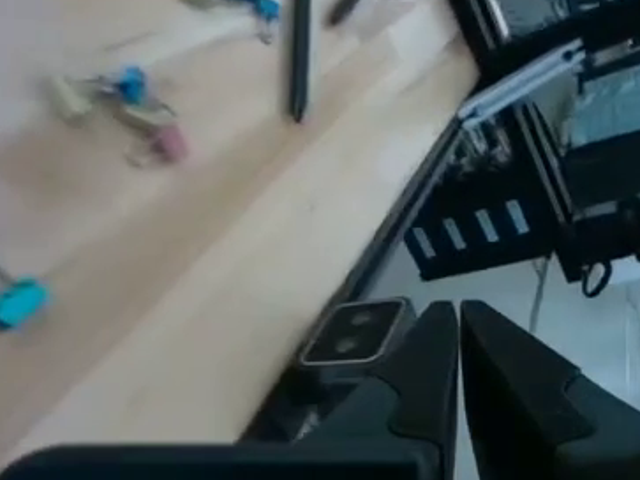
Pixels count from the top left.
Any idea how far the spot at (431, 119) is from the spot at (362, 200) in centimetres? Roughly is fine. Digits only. 15
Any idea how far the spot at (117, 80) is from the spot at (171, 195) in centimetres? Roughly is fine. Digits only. 5
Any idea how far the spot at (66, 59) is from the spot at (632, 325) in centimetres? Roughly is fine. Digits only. 483
